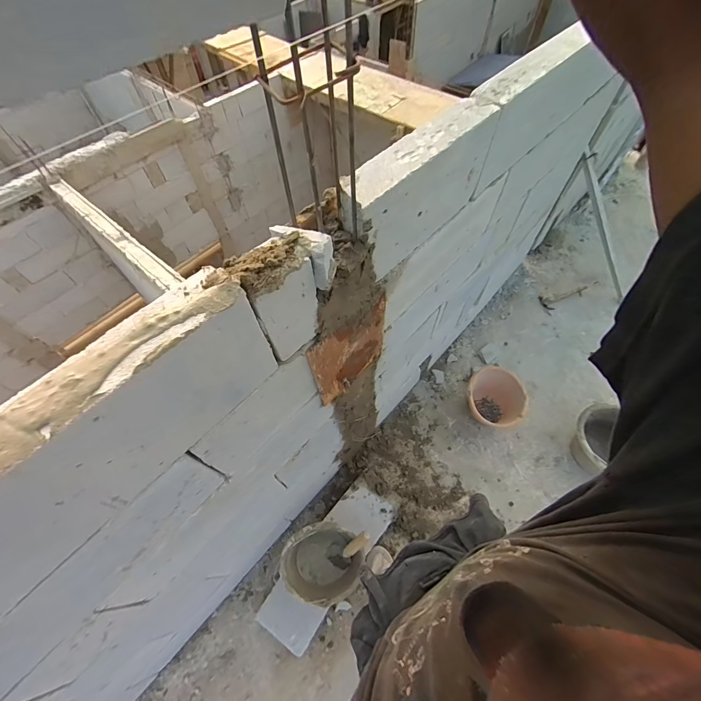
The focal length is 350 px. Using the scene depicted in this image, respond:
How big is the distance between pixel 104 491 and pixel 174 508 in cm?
18.8

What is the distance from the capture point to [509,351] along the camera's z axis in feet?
6.132

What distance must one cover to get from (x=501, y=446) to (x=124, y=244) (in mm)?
2594

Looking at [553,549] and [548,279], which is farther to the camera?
[548,279]

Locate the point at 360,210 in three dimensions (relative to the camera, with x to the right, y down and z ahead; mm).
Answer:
(15, -206, 508)

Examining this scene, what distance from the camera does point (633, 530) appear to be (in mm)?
190

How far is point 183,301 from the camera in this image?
0.413 meters

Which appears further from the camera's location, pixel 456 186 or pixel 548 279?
pixel 548 279

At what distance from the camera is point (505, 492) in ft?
4.788

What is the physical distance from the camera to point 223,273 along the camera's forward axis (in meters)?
0.424

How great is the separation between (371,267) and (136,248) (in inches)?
90.45

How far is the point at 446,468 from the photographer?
4.982ft

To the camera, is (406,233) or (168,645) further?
(168,645)

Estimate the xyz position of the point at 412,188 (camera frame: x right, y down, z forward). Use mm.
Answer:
(102, -263, 562)

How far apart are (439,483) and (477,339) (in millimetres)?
819

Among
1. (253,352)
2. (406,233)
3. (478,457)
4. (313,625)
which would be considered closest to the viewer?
(253,352)

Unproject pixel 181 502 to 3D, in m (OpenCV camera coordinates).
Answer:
(-0.296, 0.266, 0.605)

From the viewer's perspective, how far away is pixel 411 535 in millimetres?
1397

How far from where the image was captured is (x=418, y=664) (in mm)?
225

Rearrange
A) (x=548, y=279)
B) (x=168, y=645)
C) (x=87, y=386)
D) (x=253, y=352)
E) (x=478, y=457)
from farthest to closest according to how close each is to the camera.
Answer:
(x=548, y=279), (x=478, y=457), (x=168, y=645), (x=253, y=352), (x=87, y=386)

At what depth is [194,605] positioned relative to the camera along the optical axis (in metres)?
1.079

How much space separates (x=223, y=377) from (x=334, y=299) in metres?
0.222

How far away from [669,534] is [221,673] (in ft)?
5.160
